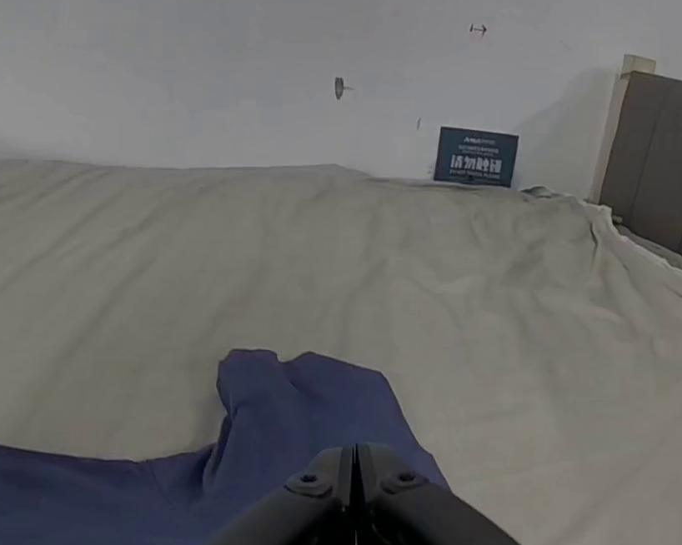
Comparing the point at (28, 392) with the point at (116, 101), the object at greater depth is the point at (116, 101).
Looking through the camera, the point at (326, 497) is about 8.4 centimeters away.
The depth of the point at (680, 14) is 78.0 centimeters.
